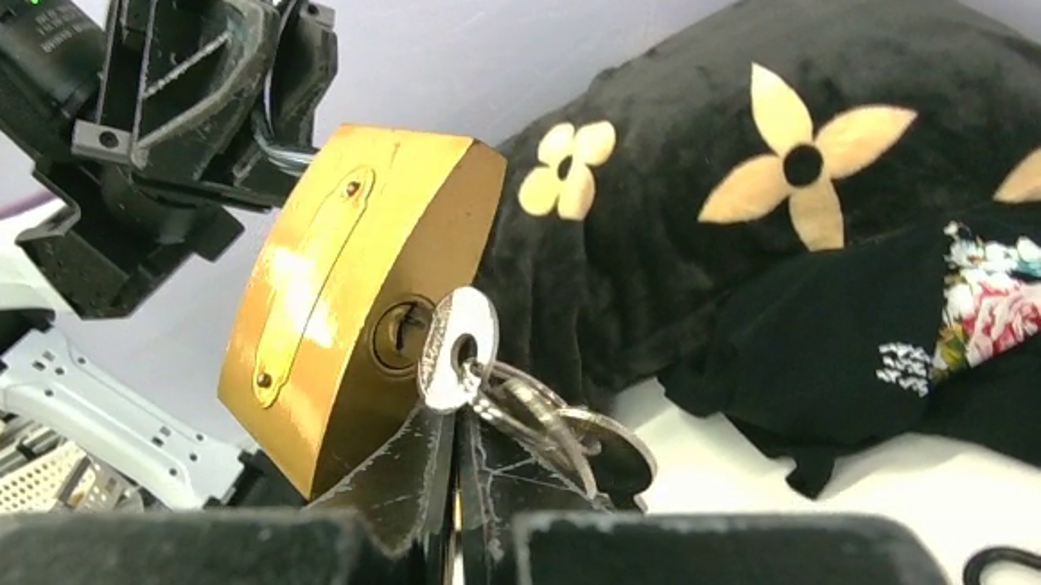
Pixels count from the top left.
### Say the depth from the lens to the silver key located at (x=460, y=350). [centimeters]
12.6cm.

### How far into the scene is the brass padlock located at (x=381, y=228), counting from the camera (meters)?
0.122m.

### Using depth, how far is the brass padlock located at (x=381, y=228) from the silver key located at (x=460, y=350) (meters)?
0.026m.

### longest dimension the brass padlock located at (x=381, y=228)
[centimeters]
6.6cm.

